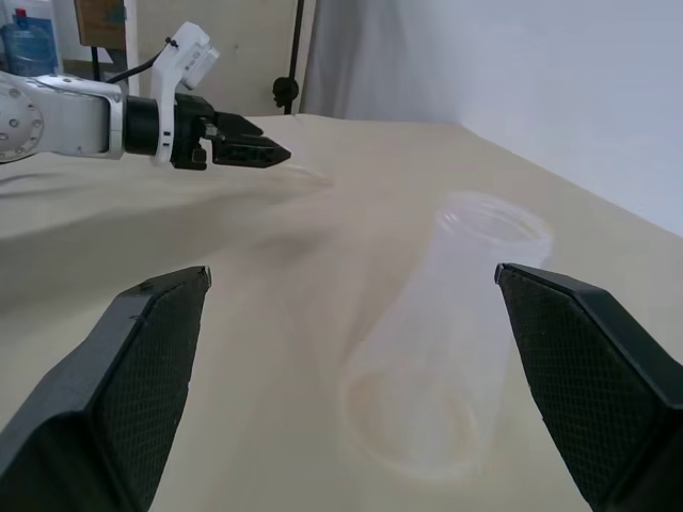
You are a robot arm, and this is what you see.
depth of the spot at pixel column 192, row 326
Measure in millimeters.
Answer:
90 mm.
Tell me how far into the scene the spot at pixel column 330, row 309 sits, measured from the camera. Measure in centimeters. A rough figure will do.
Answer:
30 cm.
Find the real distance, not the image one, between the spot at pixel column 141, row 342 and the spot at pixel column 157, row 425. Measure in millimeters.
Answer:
16 mm.
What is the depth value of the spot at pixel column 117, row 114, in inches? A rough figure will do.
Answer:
12 in.
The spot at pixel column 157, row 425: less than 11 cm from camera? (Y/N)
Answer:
Y.
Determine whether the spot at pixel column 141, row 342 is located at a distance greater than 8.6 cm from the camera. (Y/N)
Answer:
N.
